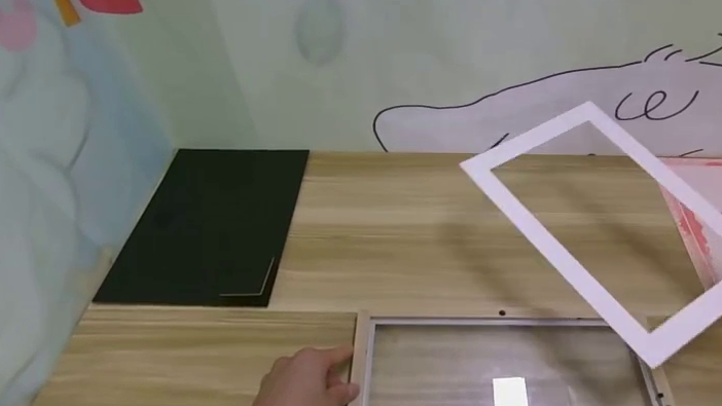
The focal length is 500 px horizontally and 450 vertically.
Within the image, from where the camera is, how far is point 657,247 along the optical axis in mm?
633

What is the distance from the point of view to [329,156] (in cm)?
77.9

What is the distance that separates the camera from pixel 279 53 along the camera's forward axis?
26.14 inches

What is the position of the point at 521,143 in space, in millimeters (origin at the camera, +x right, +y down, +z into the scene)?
(191, -78, 576)

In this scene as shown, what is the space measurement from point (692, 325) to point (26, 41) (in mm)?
709

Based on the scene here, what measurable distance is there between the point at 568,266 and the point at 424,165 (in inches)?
12.73

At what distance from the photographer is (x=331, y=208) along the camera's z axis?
0.709m

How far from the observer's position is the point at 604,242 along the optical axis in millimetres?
648

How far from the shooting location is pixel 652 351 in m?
0.434

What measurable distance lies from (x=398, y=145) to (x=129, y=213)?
382mm

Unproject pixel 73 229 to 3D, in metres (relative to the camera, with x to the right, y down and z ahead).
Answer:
(-0.317, 0.031, 0.607)

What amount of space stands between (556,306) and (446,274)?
0.134 m

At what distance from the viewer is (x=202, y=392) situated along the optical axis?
55.3cm

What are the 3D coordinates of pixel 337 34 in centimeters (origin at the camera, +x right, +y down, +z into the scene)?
(-2.9, -23.8, 63.5)

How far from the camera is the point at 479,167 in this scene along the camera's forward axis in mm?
560

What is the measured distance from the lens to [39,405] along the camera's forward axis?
56.7 centimetres

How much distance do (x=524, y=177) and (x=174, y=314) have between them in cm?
51.7

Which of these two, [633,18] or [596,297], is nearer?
[596,297]

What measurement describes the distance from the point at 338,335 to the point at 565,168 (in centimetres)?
44.4
